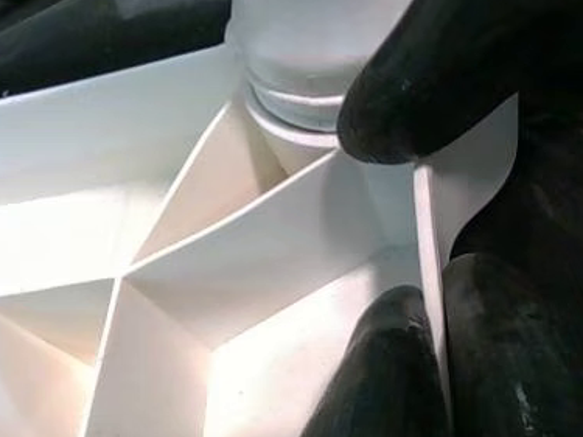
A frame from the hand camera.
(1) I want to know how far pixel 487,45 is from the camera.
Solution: 7.9 cm
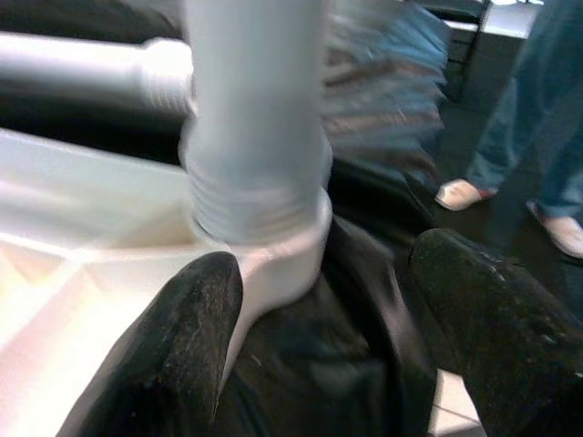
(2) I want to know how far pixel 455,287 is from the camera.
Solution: 8.3 cm
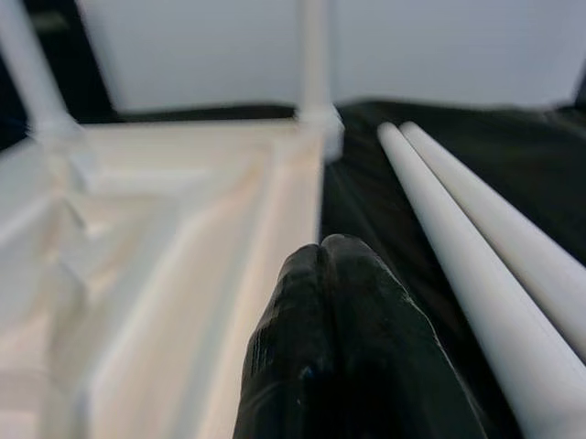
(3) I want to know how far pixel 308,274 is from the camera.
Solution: 7.3 cm
